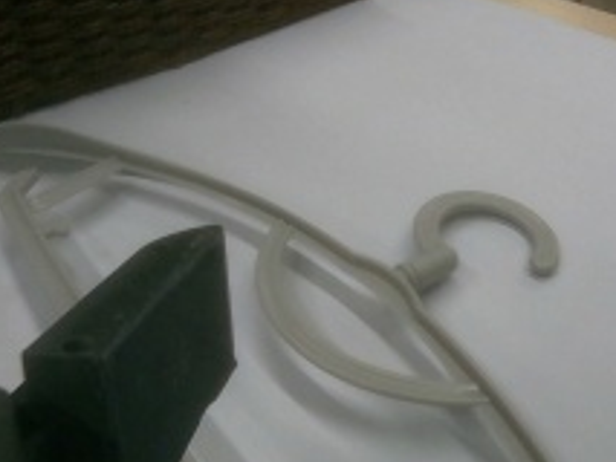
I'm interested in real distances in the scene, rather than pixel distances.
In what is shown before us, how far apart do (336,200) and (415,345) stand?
9.8cm

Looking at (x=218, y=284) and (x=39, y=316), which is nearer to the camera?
(x=218, y=284)

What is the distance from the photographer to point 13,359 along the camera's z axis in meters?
0.251

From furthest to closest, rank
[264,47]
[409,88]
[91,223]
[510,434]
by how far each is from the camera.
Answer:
[264,47] → [409,88] → [91,223] → [510,434]

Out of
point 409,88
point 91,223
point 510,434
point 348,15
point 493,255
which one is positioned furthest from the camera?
point 348,15

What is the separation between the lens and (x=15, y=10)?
1.207 feet

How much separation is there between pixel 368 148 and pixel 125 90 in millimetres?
169

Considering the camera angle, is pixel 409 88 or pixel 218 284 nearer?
pixel 218 284

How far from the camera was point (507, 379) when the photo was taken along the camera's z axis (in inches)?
8.49

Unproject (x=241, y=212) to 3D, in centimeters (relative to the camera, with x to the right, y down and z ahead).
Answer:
(-3.0, -0.9, 30.6)

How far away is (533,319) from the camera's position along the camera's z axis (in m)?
0.236

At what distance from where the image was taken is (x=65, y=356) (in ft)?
0.226

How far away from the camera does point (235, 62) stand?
436 millimetres

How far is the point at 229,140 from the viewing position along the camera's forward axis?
1.176ft

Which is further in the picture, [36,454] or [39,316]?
[39,316]

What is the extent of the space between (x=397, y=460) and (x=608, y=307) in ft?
0.350

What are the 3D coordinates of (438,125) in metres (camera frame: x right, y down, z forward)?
(0.075, -0.061, 0.354)

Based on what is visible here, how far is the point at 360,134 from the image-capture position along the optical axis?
1.158 feet

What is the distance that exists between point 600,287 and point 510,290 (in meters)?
0.037

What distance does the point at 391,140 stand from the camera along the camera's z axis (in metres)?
0.345

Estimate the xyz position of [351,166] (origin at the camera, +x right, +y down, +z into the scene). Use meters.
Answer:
(0.024, -0.034, 0.328)

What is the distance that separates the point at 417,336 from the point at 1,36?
0.288 m

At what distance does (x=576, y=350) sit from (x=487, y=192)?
10.4 centimetres
